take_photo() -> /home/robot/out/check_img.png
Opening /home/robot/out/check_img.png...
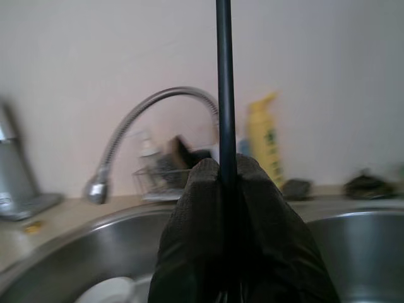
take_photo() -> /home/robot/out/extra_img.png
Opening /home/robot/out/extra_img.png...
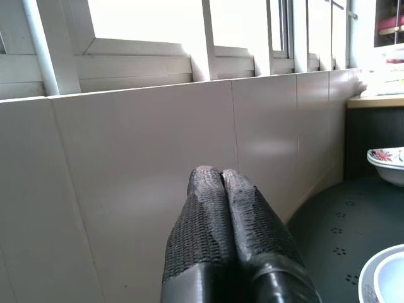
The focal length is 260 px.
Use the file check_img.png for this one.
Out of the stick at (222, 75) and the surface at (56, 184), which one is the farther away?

the surface at (56, 184)

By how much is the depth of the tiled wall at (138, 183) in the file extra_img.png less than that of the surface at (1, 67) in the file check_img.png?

69.6 cm

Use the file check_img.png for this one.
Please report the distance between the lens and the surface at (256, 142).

~46.8 cm

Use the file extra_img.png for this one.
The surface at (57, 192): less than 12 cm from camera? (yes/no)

no

